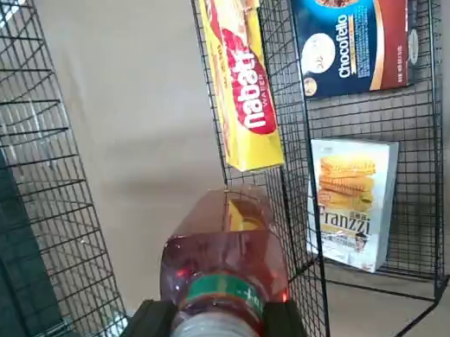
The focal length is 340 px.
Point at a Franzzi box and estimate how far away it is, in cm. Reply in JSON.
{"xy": [354, 169], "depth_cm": 39.2}
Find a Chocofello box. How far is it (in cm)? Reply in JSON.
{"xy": [357, 42], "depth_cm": 33.7}
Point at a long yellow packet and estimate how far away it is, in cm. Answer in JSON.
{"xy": [247, 113], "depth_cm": 25.9}
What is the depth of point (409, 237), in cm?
42.4
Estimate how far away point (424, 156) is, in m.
0.386
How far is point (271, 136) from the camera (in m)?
0.266
